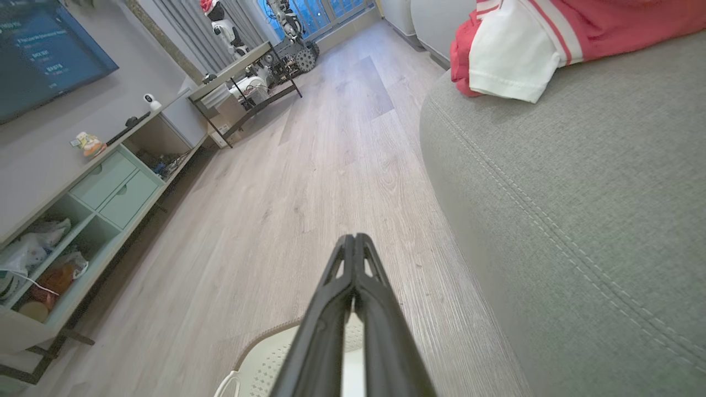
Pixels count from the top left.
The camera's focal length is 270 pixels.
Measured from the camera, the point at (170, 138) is 2019 millimeters away.
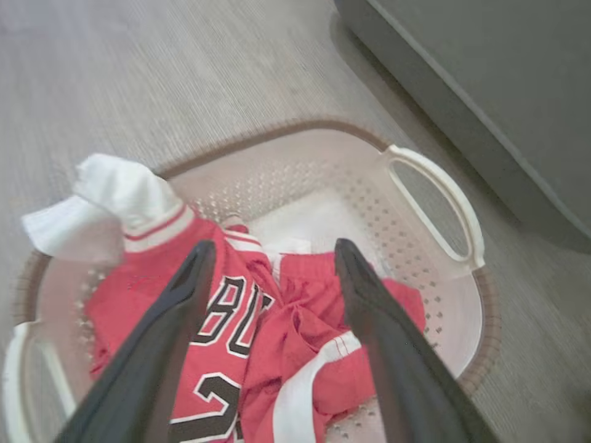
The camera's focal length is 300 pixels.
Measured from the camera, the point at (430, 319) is 270 millimeters away.
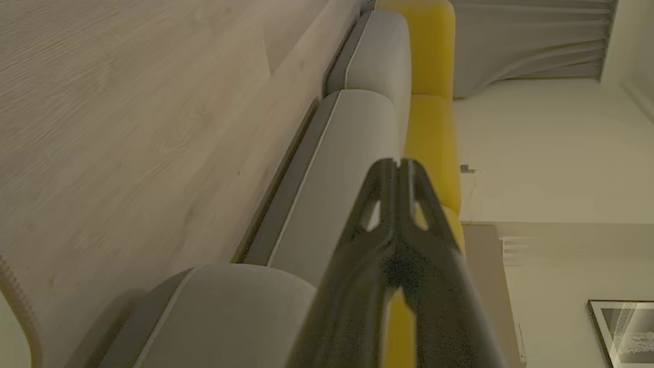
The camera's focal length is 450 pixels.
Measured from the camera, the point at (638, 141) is 2949 millimeters away.
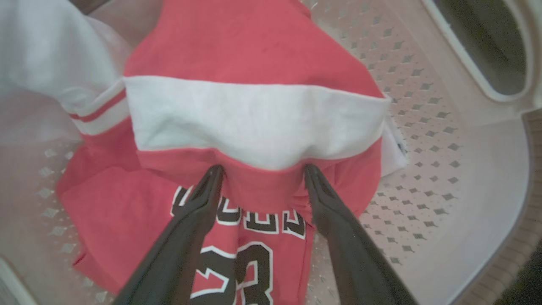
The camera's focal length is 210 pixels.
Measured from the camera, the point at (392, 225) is 172 millimeters away.
